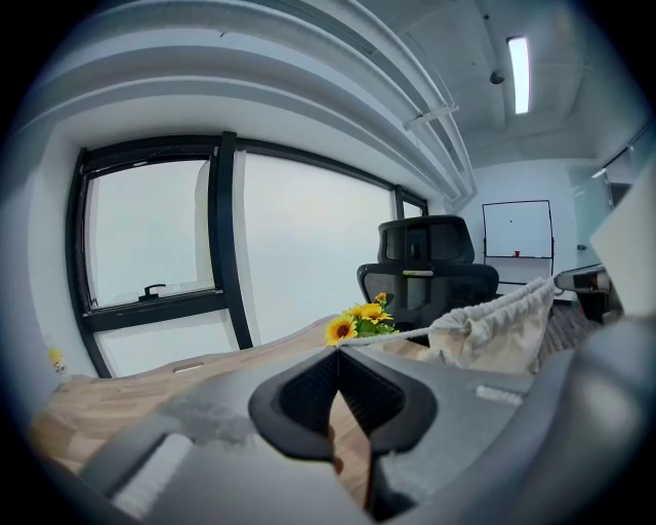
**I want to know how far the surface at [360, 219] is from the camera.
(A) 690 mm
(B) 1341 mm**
(B) 1341 mm

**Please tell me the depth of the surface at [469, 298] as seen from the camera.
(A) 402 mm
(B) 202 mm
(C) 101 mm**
(A) 402 mm

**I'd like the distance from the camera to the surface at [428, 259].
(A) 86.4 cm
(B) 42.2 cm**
(B) 42.2 cm

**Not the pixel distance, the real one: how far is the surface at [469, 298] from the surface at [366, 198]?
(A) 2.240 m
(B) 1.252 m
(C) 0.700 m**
(B) 1.252 m

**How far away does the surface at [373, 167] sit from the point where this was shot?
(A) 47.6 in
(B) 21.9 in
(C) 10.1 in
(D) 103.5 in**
(A) 47.6 in

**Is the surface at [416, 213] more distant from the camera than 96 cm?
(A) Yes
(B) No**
(A) Yes

